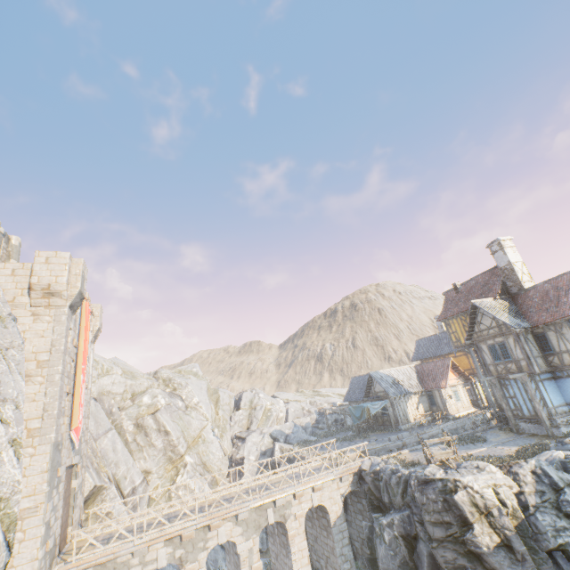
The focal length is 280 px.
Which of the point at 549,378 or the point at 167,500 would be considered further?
the point at 167,500

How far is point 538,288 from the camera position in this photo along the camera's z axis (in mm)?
21672

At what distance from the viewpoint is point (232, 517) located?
16.4 meters

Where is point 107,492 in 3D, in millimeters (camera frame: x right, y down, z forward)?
(-13716, 16053, 22000)

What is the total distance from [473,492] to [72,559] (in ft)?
62.4

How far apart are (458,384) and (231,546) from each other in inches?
1149

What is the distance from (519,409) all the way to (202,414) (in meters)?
32.0

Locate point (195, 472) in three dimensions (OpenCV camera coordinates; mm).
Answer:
(-9299, 19477, 29609)

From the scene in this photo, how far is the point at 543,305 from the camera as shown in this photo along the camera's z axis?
798 inches

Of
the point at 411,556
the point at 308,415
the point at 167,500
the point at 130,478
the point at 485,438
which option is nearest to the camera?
the point at 411,556

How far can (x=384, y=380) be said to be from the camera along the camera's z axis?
34.0 metres

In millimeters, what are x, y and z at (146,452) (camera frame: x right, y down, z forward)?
(-13819, 16751, 28438)

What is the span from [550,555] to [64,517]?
23.2 metres

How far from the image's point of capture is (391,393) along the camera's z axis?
1264 inches

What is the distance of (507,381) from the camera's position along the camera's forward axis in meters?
21.9

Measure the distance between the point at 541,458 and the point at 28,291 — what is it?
92.5 feet

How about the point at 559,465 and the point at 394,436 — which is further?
the point at 394,436

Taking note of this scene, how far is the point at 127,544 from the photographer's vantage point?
553 inches

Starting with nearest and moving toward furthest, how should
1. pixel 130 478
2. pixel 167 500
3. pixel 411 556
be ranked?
pixel 411 556 → pixel 130 478 → pixel 167 500

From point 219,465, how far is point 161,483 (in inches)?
267

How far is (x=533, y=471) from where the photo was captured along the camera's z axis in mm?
13727

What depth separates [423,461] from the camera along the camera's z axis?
18.7m
